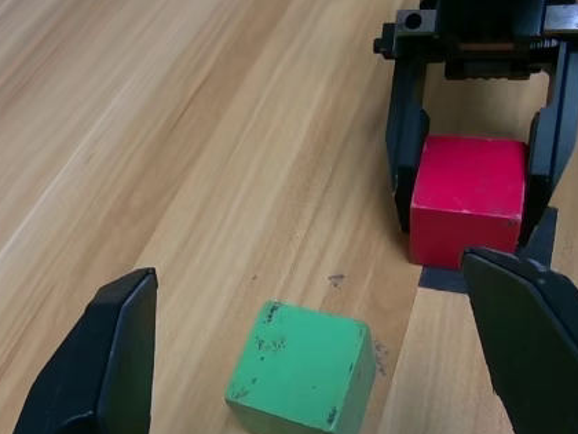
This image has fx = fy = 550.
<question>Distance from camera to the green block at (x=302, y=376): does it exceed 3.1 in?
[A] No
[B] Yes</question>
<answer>B</answer>
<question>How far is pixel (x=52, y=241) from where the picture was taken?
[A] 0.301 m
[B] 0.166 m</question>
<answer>A</answer>
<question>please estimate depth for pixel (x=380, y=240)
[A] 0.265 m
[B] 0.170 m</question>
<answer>A</answer>
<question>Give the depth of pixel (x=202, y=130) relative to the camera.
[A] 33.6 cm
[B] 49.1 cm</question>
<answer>A</answer>
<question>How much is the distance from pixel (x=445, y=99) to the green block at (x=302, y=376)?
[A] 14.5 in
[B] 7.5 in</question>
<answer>B</answer>
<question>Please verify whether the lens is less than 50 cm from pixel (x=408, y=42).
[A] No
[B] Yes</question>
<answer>B</answer>
